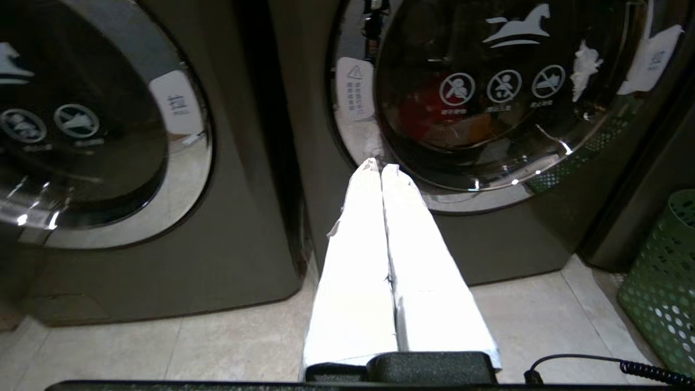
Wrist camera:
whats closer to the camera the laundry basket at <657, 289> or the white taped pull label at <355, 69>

white taped pull label

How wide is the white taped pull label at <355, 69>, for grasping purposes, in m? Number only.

0.054

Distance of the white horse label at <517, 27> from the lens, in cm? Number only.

51.7

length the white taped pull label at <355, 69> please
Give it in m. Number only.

0.097

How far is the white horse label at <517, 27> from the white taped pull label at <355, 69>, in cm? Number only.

24.3

